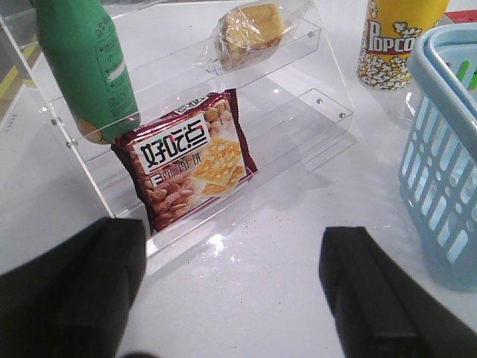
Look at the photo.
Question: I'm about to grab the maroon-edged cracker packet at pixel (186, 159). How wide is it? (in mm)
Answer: around 132 millimeters

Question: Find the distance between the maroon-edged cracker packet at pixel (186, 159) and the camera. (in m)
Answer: around 0.384 meters

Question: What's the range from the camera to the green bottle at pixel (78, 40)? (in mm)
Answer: around 303 millimeters

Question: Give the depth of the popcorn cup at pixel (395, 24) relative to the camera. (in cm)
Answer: around 50.4 centimeters

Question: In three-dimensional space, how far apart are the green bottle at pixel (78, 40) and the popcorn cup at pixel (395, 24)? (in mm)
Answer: around 410 millimeters

